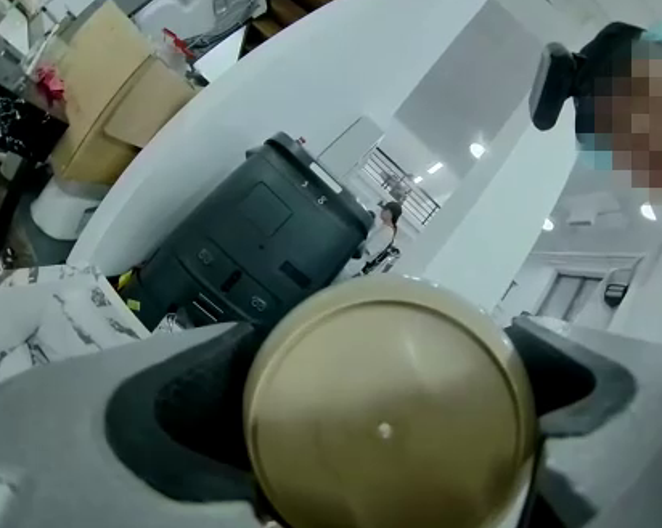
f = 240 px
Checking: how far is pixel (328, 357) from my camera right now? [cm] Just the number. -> 9.0
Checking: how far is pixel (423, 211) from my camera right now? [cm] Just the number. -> 445.9
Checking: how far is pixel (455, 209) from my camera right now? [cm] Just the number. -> 55.3
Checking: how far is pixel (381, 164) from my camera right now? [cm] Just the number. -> 441.0
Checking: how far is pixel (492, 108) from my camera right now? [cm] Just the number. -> 261.5
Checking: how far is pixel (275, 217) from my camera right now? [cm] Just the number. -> 78.8
